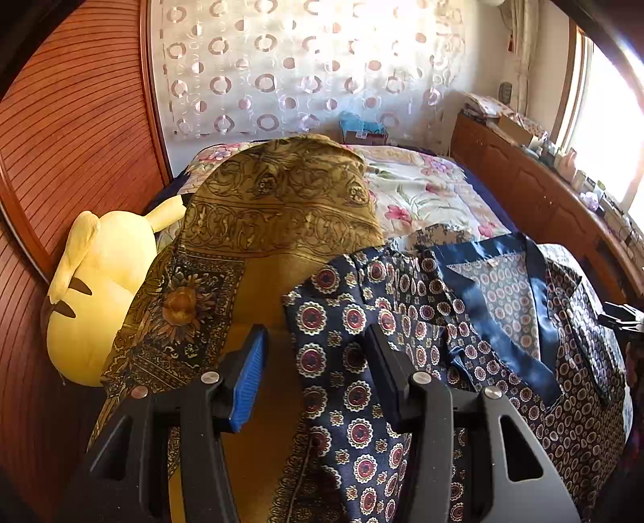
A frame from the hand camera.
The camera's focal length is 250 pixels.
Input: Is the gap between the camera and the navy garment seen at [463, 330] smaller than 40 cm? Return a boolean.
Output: True
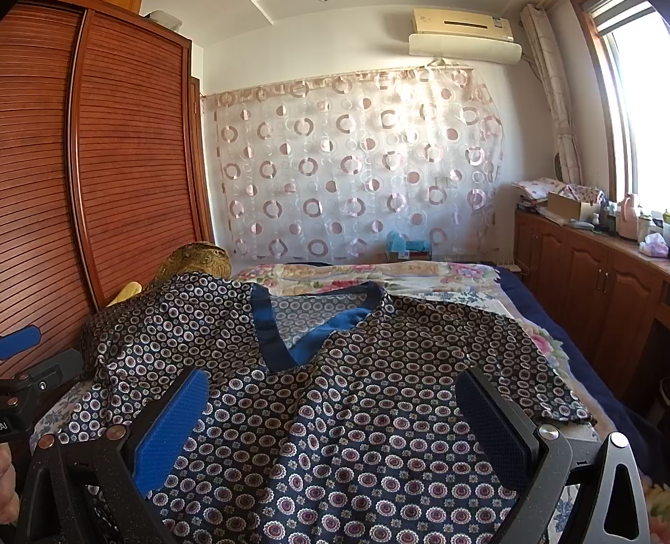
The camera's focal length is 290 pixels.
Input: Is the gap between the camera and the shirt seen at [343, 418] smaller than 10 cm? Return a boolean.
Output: False
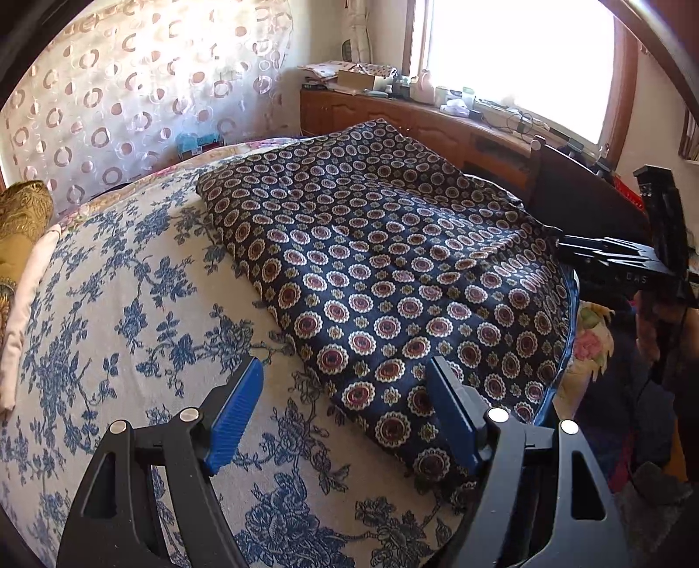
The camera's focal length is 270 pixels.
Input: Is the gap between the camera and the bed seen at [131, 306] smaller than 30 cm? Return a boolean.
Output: True
